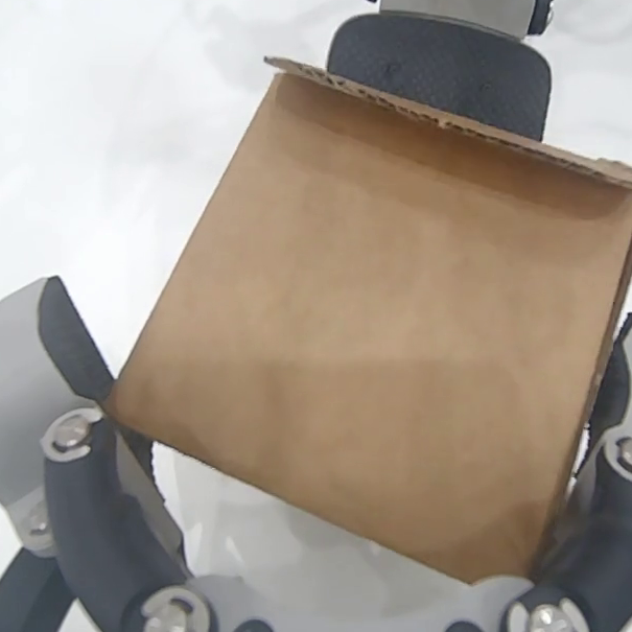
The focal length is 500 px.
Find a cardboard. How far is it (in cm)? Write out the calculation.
Position in the image: (379, 329)
Edge pixels: (200, 219), (593, 395)
Size in the image = sqrt((593 - 200)**2 + (395 - 219)**2) = 431 px
Physical size ~ 8.5 cm
Distance = focal length * physical size / size in the image = 500 * 8.5 / 431 = 9.9 cm
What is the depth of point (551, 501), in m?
0.086
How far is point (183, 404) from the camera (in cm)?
9.1
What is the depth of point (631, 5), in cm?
24.9
